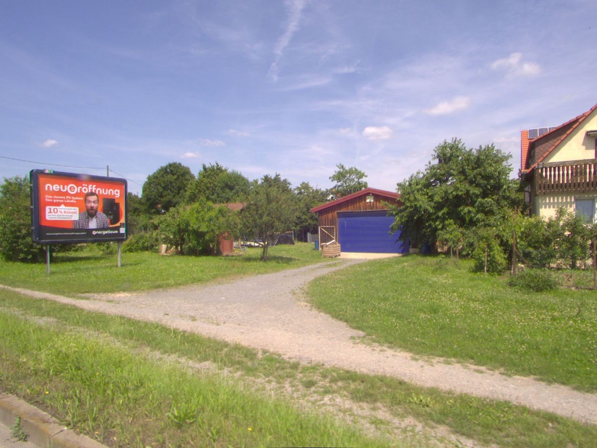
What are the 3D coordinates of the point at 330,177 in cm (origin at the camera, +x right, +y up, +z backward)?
(541, 754, -6267)

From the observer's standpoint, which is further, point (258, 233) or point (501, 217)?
point (258, 233)

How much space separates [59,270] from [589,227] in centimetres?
2151

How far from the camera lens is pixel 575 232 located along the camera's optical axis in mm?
14402

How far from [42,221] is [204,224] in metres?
9.01

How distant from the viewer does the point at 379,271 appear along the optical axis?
15.4 metres

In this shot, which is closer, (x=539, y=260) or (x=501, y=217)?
(x=539, y=260)

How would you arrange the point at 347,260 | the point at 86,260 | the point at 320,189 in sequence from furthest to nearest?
1. the point at 320,189
2. the point at 347,260
3. the point at 86,260

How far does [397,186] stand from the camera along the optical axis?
2242 centimetres

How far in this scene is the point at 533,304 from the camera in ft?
26.6

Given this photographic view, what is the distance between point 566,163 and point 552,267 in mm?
4360

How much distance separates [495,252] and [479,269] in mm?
982

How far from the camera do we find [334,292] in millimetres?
10258

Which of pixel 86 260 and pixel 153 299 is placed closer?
pixel 153 299

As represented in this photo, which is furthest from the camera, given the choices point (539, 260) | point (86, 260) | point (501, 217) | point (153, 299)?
point (86, 260)

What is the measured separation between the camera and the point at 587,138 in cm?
1702

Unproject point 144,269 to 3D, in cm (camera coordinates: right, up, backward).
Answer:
(-669, -190, -1617)

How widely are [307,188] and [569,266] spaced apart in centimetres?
5231

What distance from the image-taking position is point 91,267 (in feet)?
57.9

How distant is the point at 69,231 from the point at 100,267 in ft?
6.42

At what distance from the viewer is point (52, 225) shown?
15.1 m

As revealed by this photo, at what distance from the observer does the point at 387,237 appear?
1115 inches

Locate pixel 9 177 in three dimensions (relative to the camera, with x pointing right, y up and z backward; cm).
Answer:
(-4547, 693, -5933)
